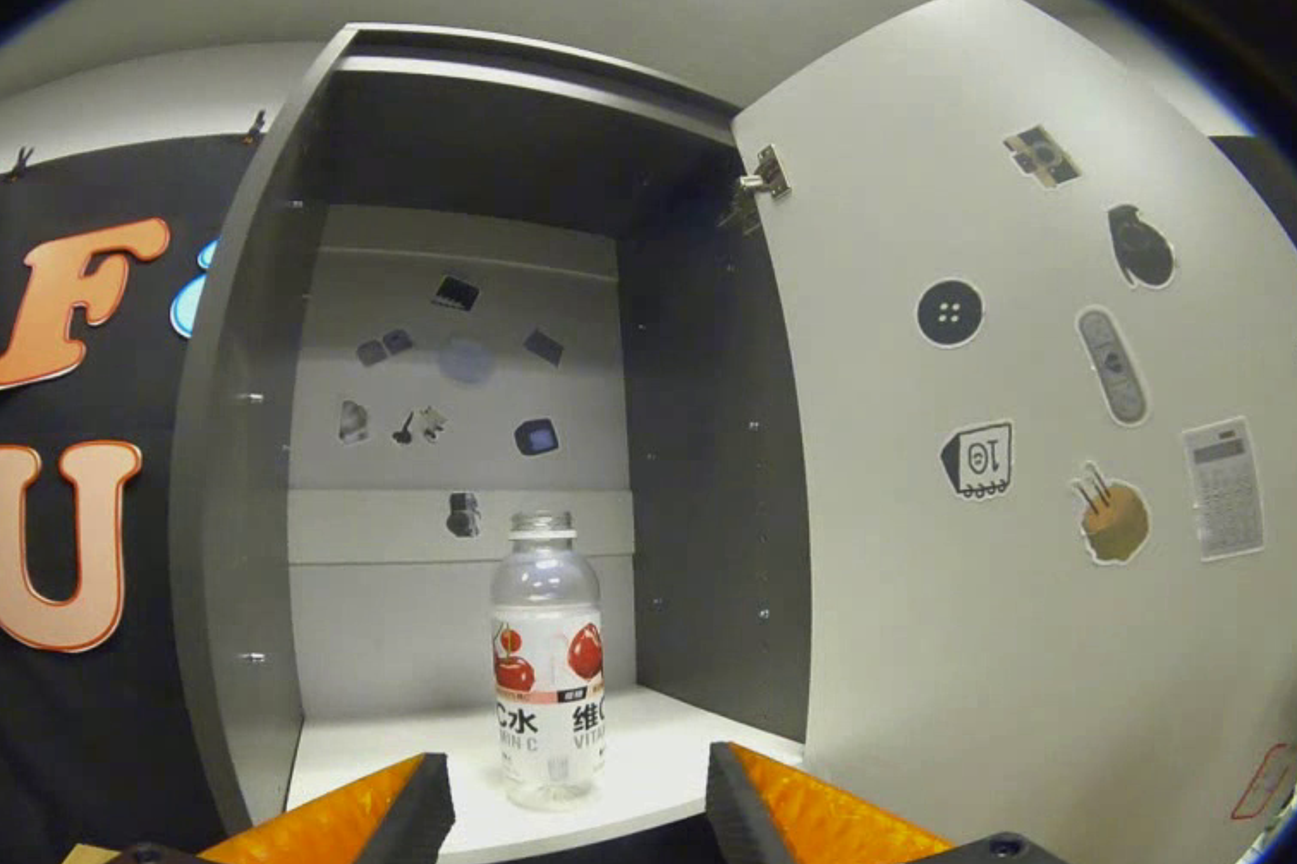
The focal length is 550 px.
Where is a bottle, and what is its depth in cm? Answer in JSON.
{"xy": [550, 670], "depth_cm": 27.7}
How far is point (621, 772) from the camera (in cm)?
33.8
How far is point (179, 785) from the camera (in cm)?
49.2
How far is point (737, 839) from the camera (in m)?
0.102
